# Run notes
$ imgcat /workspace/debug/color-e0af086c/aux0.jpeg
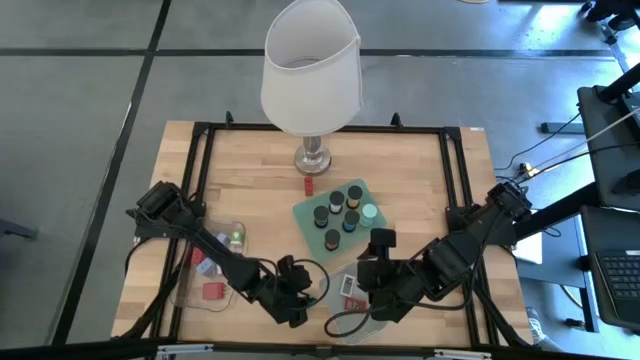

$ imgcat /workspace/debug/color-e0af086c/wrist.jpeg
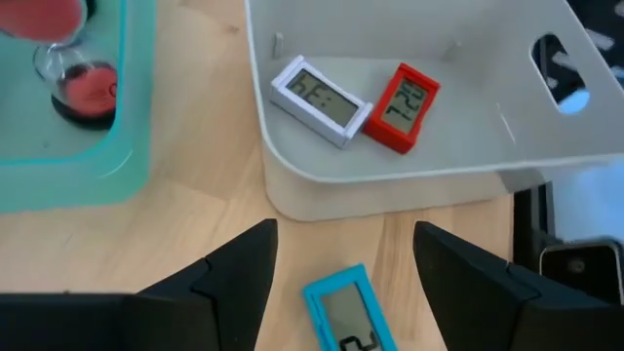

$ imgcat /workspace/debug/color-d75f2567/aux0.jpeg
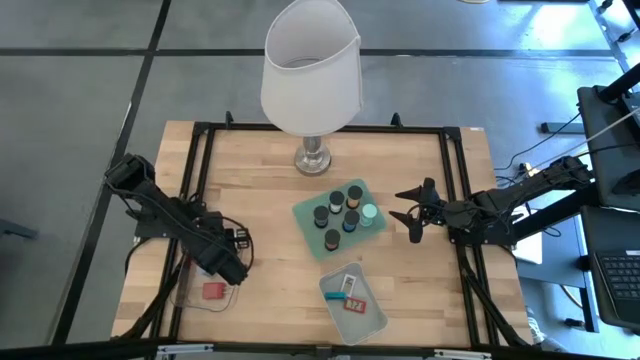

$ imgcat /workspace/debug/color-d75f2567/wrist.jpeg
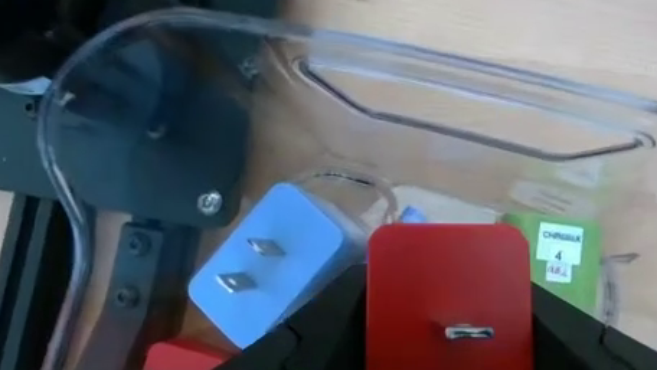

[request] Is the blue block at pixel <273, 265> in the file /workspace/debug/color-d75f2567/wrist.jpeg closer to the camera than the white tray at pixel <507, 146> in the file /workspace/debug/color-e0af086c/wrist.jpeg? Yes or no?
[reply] yes
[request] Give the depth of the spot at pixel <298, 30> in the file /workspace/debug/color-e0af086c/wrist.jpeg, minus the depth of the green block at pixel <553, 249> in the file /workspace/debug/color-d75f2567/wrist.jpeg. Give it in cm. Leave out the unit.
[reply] 7.5
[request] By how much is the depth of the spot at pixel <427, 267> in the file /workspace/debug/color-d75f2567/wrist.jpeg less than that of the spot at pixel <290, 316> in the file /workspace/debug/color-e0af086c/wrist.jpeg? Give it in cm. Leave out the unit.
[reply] 9.0
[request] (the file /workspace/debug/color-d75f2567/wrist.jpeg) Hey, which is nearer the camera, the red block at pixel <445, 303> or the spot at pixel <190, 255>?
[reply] red block at pixel <445, 303>
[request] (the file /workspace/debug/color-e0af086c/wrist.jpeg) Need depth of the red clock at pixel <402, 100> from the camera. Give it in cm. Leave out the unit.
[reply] 22.5
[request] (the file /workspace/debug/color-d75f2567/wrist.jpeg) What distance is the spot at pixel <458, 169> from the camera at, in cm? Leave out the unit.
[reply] 18.7
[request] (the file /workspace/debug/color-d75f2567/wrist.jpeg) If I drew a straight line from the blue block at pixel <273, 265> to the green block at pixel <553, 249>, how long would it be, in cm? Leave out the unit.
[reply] 8.8
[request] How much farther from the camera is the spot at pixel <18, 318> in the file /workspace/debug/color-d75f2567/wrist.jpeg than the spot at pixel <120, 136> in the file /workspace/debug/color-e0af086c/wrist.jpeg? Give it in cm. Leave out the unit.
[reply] 8.2
